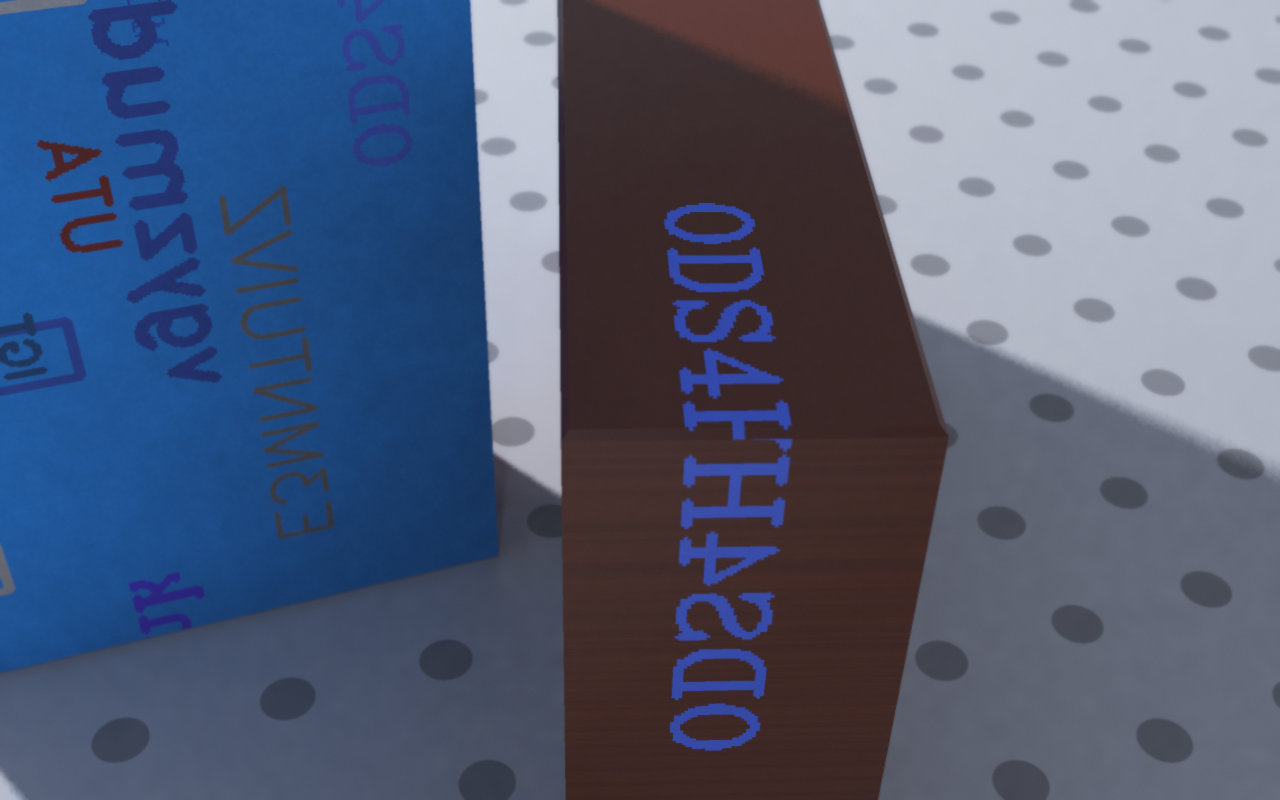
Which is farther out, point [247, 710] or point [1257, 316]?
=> point [1257, 316]
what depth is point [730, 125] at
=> about 18.8 cm
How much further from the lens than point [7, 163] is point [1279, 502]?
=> about 8.8 cm
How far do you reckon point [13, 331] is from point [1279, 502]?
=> about 21.2 cm
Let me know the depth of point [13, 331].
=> about 20.7 cm
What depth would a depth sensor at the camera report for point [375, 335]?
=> about 22.8 cm
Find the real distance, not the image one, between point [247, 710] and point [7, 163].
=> about 9.1 cm
